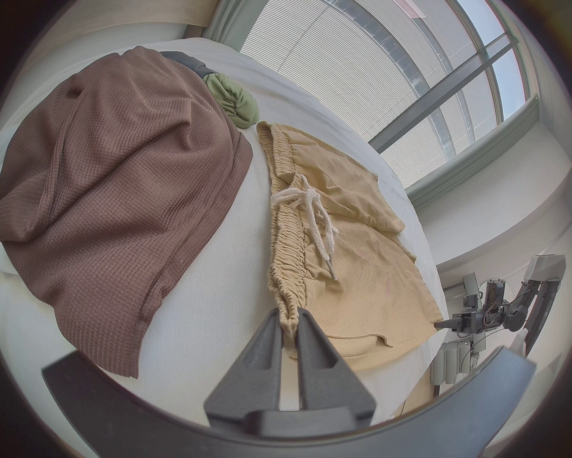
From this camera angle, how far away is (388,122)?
1.07 meters

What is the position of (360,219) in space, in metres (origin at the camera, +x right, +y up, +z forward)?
(0.137, 0.017, 0.267)

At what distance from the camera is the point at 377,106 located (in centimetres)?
96.0

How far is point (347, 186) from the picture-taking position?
0.935ft

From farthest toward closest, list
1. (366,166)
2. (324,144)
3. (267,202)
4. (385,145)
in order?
(385,145), (366,166), (324,144), (267,202)

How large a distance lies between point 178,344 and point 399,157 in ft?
6.06

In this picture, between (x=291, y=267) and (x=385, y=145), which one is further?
(x=385, y=145)

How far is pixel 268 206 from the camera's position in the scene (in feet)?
0.60

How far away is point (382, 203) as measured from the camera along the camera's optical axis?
14.98 inches

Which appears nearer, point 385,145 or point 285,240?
point 285,240

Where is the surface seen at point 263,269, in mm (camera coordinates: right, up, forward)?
(-21, -39, 144)

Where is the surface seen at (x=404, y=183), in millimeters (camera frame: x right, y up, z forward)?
(1376, 536, 1488)

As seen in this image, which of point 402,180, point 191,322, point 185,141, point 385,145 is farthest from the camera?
point 402,180

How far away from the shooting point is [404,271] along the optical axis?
0.33 m

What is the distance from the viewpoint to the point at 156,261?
80 millimetres

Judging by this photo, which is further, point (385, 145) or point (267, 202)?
point (385, 145)

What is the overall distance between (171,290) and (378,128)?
170.6cm

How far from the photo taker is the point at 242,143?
19.0 cm

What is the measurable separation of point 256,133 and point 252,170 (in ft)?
0.33

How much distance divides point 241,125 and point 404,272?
18.88 inches

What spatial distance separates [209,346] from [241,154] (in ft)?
0.67

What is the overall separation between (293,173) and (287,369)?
8.21 inches

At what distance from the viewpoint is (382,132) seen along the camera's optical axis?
3.732 ft
